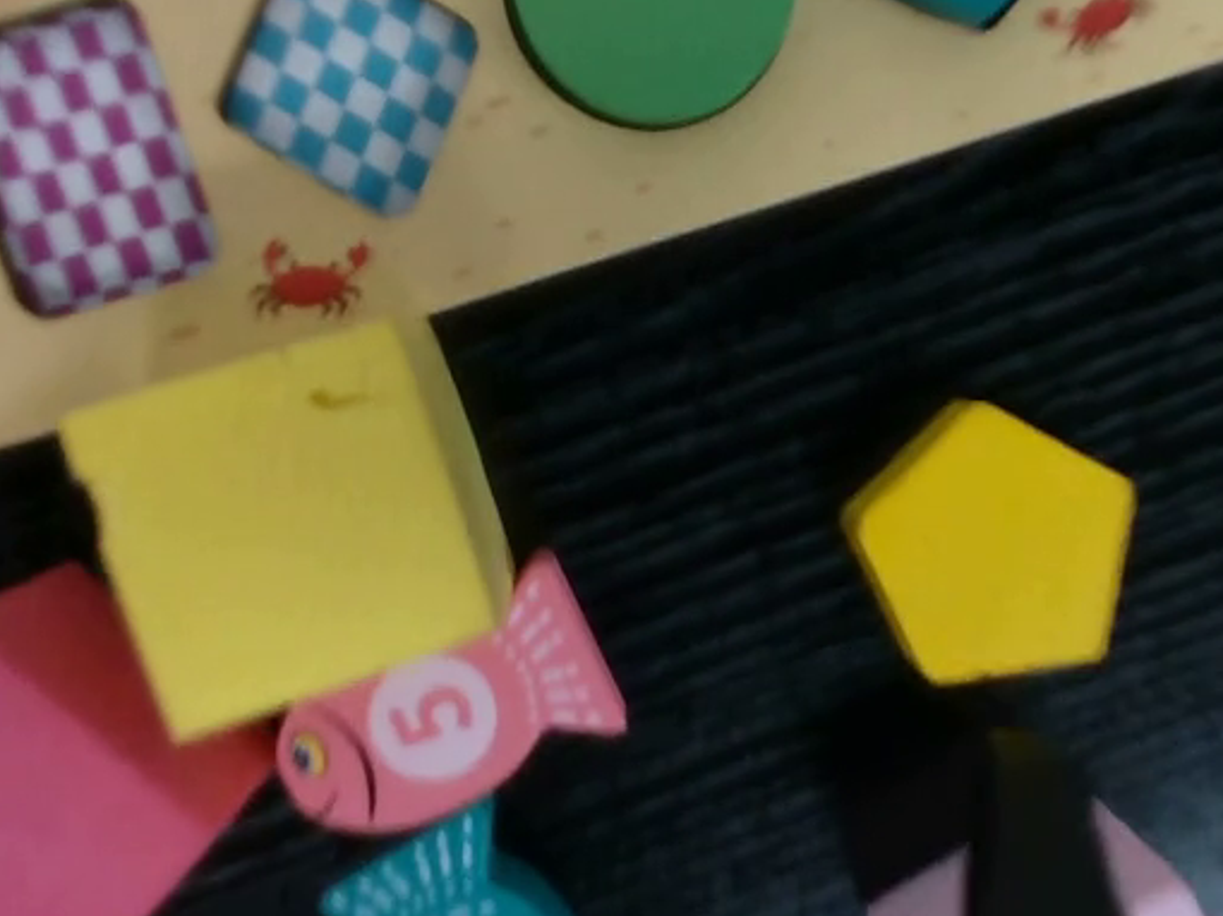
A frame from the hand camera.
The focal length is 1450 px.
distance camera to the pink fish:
17.4 cm
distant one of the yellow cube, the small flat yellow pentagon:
The small flat yellow pentagon
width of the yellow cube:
4.1 cm
